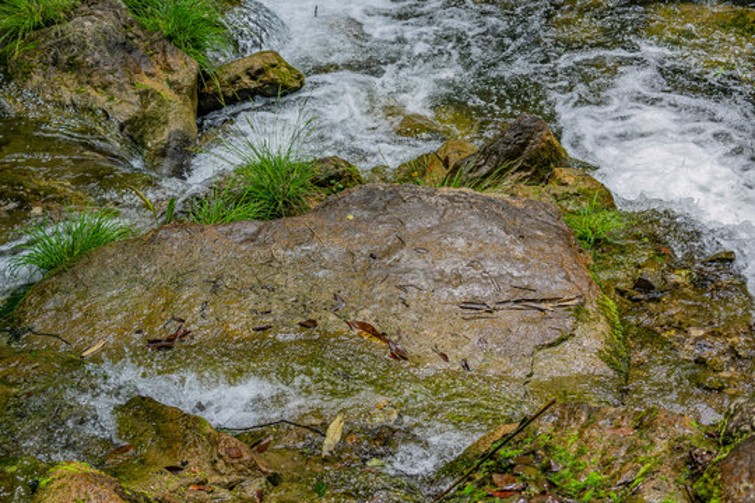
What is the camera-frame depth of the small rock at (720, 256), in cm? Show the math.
Edge pixels: (704, 260), (735, 260)
Physical size parallel to the image plane ≈ 27.0 cm
Size in the image = 735 - 704 = 31 px
Focal length ≈ 530 px
Distance = focal length × physical size / size in the image = 530 × 27.0 / 31 = 461.6 cm
